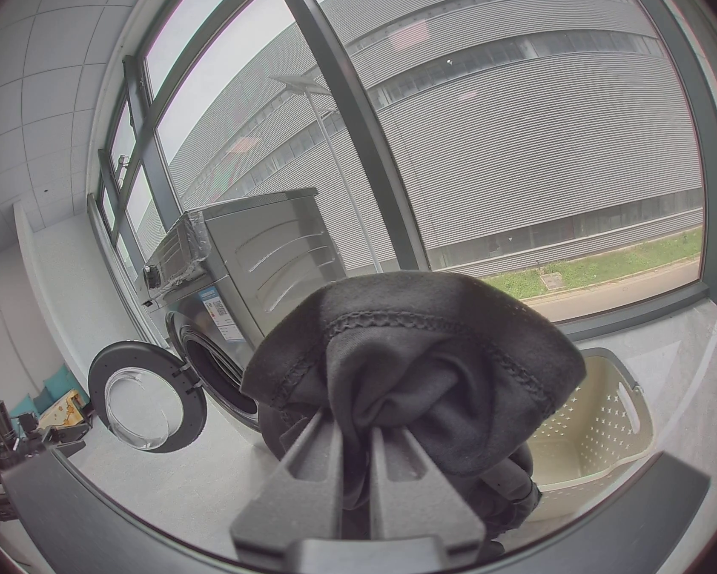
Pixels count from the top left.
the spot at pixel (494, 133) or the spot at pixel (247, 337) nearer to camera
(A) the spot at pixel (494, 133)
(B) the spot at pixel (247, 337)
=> B
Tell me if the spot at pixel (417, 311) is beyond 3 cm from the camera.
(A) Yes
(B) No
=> A
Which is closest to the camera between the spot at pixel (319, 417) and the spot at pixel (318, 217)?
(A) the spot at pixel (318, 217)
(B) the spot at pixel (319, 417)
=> B
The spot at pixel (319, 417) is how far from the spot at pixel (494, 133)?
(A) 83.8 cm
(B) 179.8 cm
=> A
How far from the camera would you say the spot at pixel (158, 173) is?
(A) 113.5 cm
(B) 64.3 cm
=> A
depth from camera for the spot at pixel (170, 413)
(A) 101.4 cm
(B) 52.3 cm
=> B
